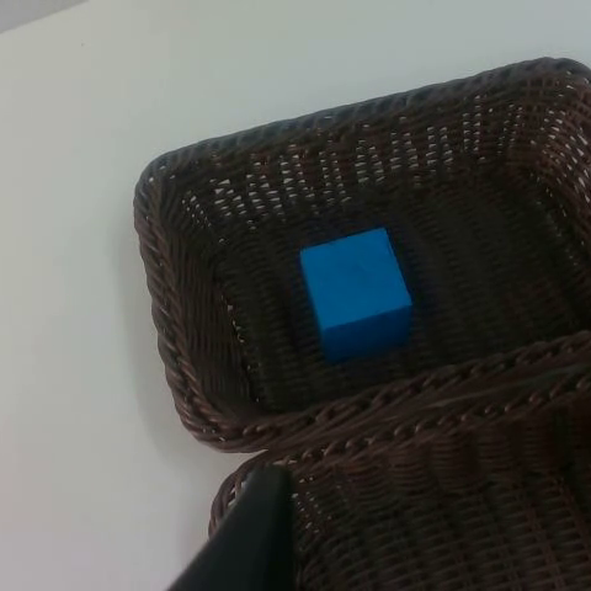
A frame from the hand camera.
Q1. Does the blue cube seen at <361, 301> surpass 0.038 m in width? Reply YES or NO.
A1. YES

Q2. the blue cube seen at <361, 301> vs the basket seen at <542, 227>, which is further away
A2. The basket is farther.

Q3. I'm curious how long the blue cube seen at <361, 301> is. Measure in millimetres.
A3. close to 69 mm

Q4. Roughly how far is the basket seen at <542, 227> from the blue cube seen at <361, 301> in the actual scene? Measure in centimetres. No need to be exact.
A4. It comes to 15 cm.

